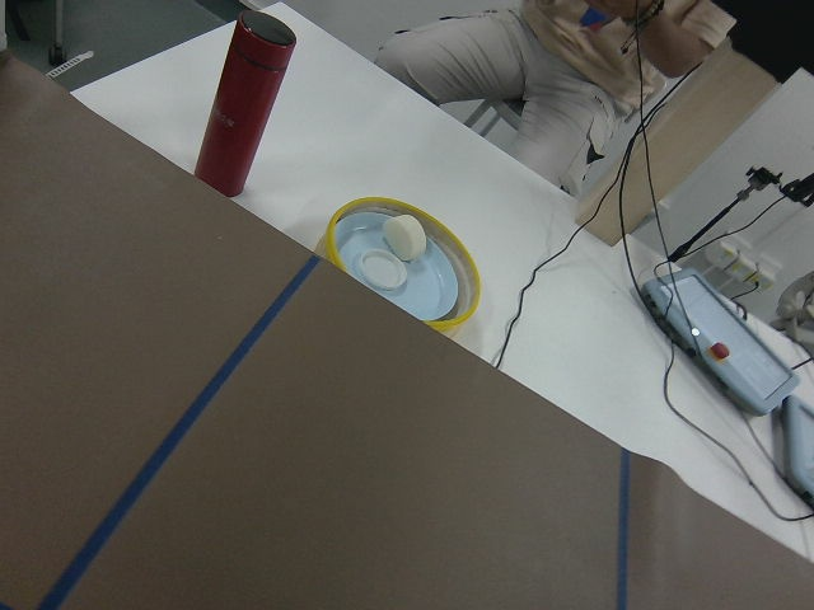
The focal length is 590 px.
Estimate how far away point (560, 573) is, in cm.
52.4
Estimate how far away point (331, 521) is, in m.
0.46
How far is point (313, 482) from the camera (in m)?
0.47
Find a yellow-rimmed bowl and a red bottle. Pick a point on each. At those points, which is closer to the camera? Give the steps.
Yellow-rimmed bowl: at (441, 314), depth ≈ 76.0 cm
Red bottle: at (248, 104), depth ≈ 66.2 cm
Depths: 66.2 < 76.0
Closer to the camera: red bottle
